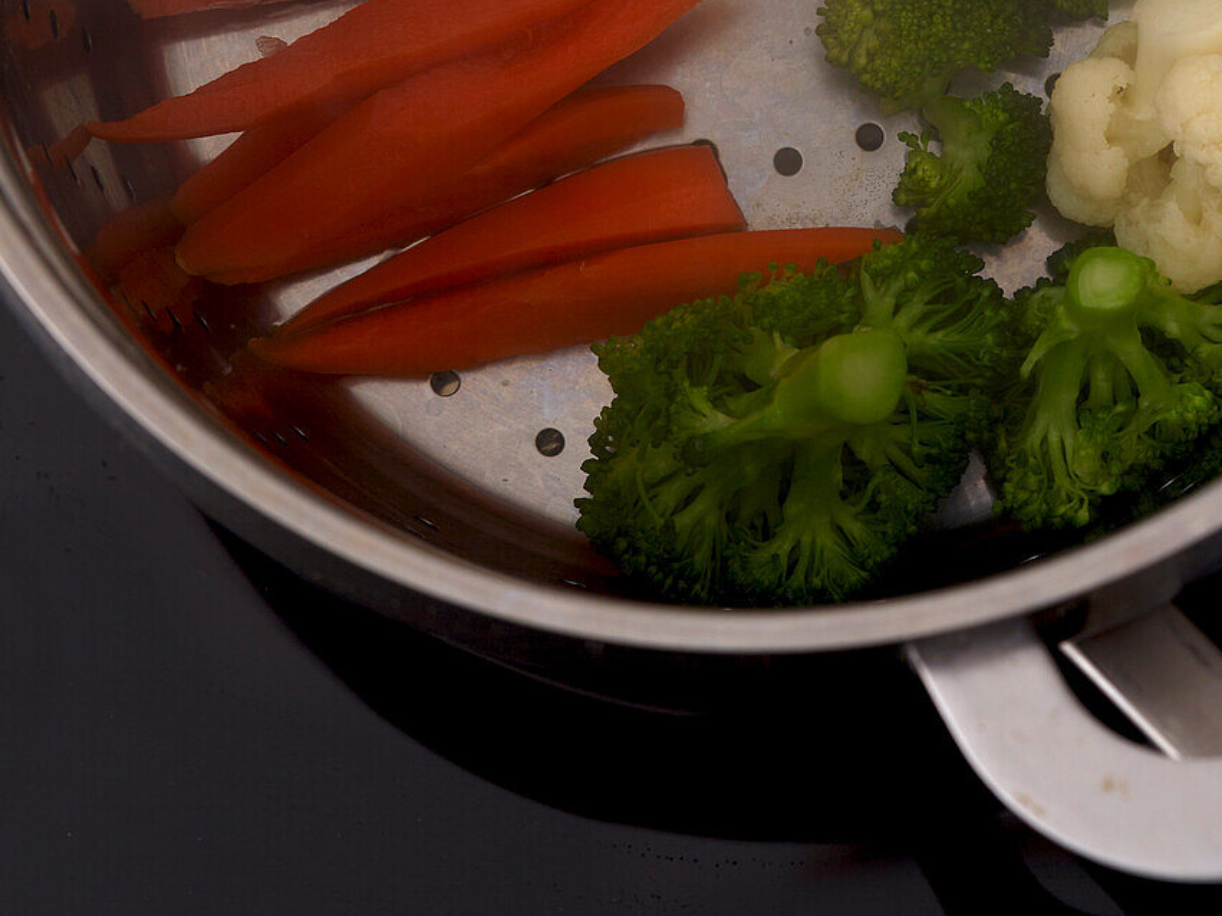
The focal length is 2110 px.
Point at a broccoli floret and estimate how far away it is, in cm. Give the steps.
Position in the image: (791, 427)
Opposite edges: (596, 546), (1004, 300)
Apparent size = √((1004 - 596)² + (546 - 300)²) = 476 px
True size ≈ 7.8 cm
Distance = focal length × true size / apparent size = 2110 × 7.8 / 476 = 34.6 cm
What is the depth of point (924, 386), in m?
0.350
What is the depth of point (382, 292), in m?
0.374
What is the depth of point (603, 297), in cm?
37.1
